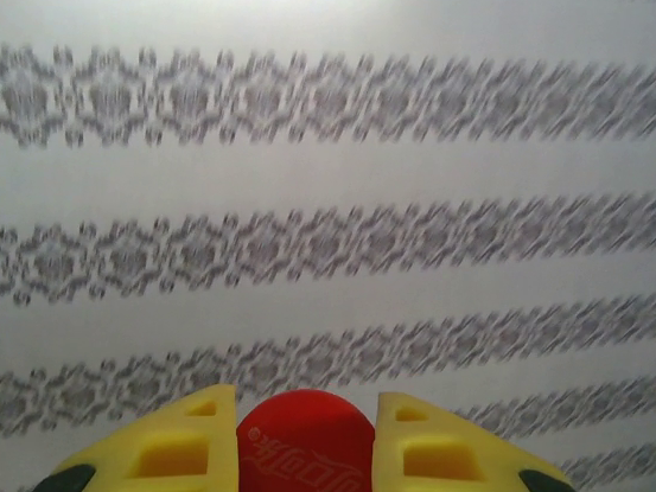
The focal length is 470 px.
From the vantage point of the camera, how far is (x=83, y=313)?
401mm

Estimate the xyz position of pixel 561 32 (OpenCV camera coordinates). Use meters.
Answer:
(0.221, -0.202, 0.450)

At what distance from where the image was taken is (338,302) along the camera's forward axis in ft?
1.575

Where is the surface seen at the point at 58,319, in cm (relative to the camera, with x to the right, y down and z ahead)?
(-23.7, 6.5, 39.6)

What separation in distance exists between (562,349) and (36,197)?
610 millimetres

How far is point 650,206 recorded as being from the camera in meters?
0.563

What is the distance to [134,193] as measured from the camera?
380 mm

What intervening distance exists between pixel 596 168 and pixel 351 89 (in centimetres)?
29.7

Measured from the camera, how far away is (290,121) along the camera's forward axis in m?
0.401

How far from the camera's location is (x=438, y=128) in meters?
0.446

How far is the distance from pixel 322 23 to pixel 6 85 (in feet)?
0.806

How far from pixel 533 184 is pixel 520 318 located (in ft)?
0.539

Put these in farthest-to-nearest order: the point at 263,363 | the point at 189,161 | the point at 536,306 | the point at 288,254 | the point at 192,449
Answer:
the point at 536,306 > the point at 263,363 > the point at 288,254 > the point at 189,161 > the point at 192,449

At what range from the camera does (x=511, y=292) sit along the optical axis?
21.50 inches

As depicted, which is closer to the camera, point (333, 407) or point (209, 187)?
point (333, 407)

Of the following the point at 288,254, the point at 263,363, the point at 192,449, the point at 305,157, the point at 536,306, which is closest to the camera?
the point at 192,449

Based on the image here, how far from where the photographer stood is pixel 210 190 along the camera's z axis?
39.9 centimetres

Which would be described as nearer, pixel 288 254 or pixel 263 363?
pixel 288 254

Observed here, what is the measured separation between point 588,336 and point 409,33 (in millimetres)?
449

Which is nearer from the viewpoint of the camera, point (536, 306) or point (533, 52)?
point (533, 52)

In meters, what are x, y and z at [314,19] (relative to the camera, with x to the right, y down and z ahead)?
(-0.011, -0.185, 0.379)

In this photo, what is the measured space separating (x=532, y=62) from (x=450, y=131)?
0.101 m

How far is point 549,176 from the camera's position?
50.4 cm
